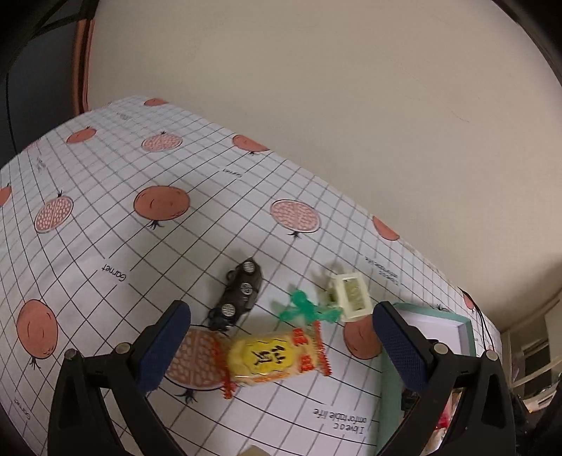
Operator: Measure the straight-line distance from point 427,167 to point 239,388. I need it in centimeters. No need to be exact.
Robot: 43 cm
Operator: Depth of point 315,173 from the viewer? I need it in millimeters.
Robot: 389 mm
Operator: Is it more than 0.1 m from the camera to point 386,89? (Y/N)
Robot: Y
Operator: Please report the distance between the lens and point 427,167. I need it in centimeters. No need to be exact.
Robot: 31 cm
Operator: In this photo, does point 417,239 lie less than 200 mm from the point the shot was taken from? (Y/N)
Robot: N
